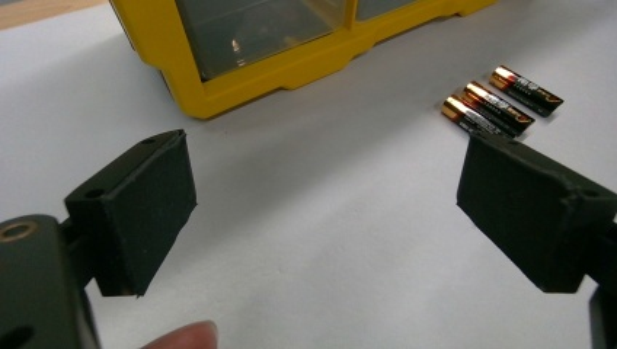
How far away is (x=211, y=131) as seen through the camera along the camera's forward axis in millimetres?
210

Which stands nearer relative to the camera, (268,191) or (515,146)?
(515,146)

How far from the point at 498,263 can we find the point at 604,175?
0.336 ft

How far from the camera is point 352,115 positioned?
0.726 ft

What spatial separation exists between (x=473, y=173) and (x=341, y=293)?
0.091m

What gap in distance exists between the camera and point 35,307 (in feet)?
0.144

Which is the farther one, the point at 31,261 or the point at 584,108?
the point at 584,108

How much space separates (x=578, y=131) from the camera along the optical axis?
8.50 inches

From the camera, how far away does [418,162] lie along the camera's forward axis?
19.9 centimetres

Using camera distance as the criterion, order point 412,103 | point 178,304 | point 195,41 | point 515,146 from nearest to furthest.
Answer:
point 515,146 < point 178,304 < point 195,41 < point 412,103

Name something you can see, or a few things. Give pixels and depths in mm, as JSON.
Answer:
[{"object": "batteries", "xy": [502, 101], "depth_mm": 214}]

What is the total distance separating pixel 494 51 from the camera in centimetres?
26.6

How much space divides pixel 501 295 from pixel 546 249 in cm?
10.4

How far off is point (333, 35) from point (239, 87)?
0.084m

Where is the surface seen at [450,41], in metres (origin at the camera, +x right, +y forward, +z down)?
(0.124, 0.273, -0.116)

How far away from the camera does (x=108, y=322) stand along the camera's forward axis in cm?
14.4

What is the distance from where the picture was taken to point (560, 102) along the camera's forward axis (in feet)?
0.702

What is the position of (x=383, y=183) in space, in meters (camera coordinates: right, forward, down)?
(0.045, 0.189, 0.006)
